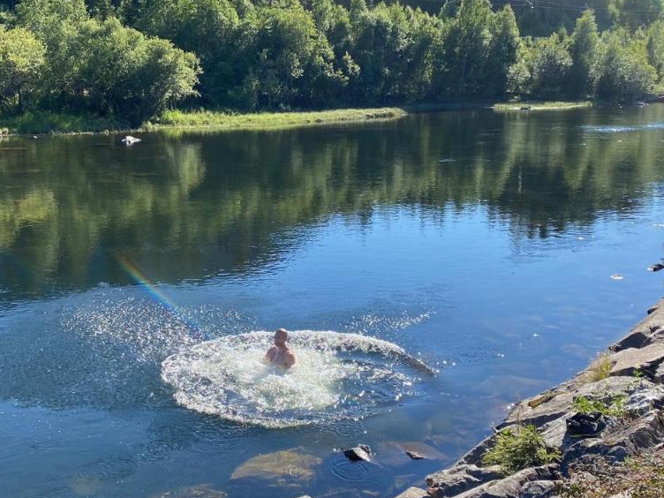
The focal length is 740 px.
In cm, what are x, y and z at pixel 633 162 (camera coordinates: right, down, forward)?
(2731, -784, 7016)

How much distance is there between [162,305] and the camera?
91.7 feet

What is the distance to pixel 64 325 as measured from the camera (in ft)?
84.4

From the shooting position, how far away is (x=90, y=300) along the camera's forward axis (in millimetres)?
28514

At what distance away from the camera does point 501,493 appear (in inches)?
504

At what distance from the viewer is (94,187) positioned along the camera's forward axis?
2163 inches

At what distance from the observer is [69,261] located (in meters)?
34.3

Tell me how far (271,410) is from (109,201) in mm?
33305

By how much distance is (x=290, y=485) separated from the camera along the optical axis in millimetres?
16208

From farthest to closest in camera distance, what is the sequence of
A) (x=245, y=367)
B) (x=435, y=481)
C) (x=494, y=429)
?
(x=245, y=367) → (x=494, y=429) → (x=435, y=481)

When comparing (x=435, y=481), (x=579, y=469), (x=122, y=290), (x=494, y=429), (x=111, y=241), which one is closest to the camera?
(x=579, y=469)

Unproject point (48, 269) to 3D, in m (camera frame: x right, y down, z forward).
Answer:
(-12.82, 0.94, 32.83)

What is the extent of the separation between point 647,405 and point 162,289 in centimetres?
2054

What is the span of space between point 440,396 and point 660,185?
43.7 m

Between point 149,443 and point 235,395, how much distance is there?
3296 mm

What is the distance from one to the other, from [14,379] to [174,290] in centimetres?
934

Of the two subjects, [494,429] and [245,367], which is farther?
[245,367]

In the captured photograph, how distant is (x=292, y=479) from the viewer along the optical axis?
16417mm

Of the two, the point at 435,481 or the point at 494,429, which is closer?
the point at 435,481

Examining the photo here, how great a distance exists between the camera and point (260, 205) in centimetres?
4931

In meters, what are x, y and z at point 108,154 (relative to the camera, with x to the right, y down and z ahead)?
(-22.87, -9.58, 75.06)

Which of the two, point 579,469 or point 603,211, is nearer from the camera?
point 579,469

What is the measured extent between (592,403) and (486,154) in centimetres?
6500
